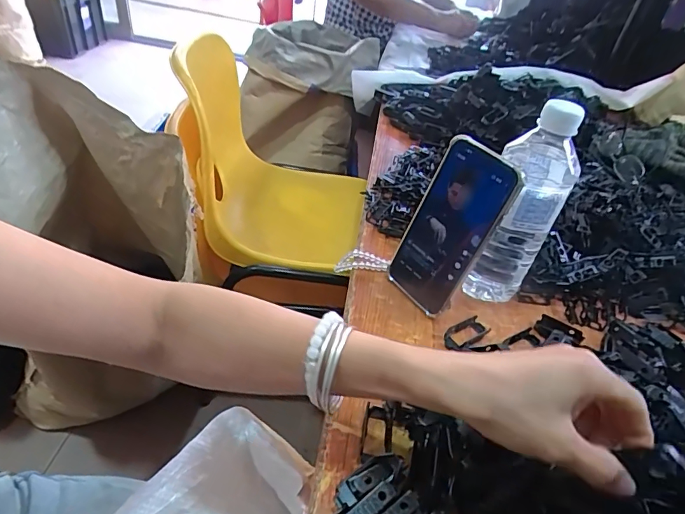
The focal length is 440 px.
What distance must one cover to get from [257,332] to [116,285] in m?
0.095

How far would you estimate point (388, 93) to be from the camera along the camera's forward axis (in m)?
0.859

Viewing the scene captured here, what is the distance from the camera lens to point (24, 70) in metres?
0.589

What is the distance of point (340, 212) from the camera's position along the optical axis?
957 millimetres

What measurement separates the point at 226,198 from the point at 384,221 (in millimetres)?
398

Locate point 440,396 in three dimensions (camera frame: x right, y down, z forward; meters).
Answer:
(0.054, 0.078, 0.247)

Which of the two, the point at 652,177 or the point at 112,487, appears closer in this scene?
the point at 112,487

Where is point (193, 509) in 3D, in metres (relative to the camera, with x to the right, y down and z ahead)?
(-0.128, 0.217, 0.382)

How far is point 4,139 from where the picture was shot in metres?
0.609

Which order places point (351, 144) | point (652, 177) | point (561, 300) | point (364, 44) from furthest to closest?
point (351, 144) > point (364, 44) > point (652, 177) > point (561, 300)

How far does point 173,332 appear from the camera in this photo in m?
0.297

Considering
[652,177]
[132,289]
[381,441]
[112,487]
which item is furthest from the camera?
[652,177]

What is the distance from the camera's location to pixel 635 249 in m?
0.510

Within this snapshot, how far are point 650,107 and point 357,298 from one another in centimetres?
84.0

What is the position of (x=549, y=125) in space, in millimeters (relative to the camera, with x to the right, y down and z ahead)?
(180, -114, 388)

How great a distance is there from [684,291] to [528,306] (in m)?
0.177

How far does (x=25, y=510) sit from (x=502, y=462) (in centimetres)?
36.9

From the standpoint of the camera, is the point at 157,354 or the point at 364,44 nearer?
the point at 157,354

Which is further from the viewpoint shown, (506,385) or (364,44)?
(364,44)

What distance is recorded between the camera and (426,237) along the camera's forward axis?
1.486 ft

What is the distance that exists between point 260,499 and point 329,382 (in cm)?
21.5

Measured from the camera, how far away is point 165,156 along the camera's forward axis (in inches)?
25.10

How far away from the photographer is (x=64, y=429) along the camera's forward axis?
0.889 meters
